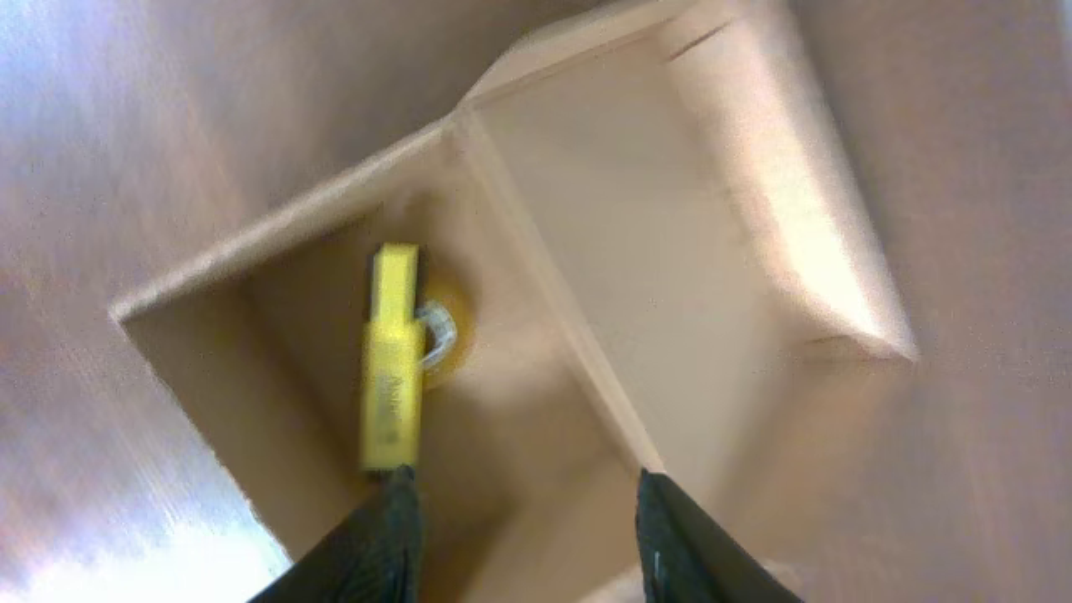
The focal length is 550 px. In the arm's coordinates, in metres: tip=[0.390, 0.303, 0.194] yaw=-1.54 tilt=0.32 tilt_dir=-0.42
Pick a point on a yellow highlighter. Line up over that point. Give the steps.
Yellow highlighter: at (392, 329)
Spot straight below the gripper: (479, 312)
Error right in the image ≈ -0.042 m
Error up in the image ≈ -0.003 m
Image right, in the arm's axes = (cos(yaw), sin(yaw)) = (cos(-1.54), sin(-1.54)) = (0.031, -1.000)
Image up, in the arm's axes = (-sin(yaw), cos(yaw)) = (1.000, 0.031)
Move = error right × image right + error up × image up = -0.042 × (0.031, -1.000) + (-0.003) × (1.000, 0.031) = (-0.004, 0.042) m
Goal = tip + move = (0.390, 0.303) + (-0.004, 0.042) = (0.386, 0.345) m
Length of the move = √((-0.004)² + 0.042²) = 0.042 m
Lined up already (within 0.02 m)? 0.042 ≥ 0.02, so no
